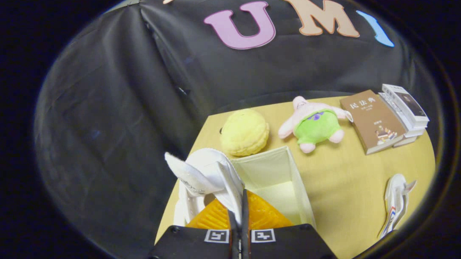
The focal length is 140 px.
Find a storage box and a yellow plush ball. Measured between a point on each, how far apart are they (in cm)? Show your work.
Storage box: at (266, 170), depth ≈ 27.5 cm
Yellow plush ball: at (246, 128), depth ≈ 40.4 cm
Offset in the image plane ≈ 11.4 cm
Depth offset = 40.4 - 27.5 = 12.9 cm
Distance = √(offset in the image plane² + depth offset²) = √(11.4² + 12.9²) = 17.2 cm
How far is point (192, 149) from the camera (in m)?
0.563
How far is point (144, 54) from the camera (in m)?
0.490
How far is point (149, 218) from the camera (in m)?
0.457
